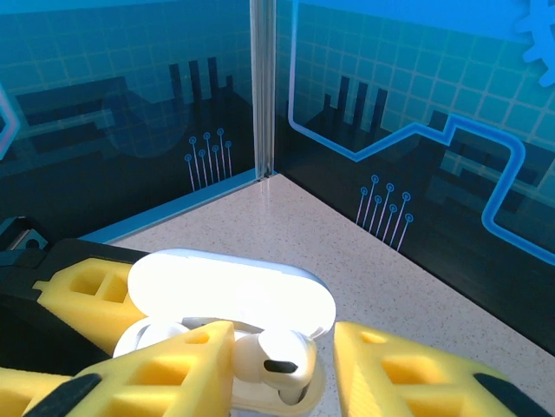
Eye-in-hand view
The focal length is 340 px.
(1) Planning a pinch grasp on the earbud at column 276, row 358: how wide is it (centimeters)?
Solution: 1.5 cm
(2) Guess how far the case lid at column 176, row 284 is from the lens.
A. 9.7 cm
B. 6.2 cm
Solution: A. 9.7 cm
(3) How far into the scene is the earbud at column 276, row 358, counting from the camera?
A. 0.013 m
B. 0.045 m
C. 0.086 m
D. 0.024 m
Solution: C. 0.086 m
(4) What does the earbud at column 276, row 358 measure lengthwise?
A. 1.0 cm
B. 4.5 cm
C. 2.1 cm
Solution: C. 2.1 cm
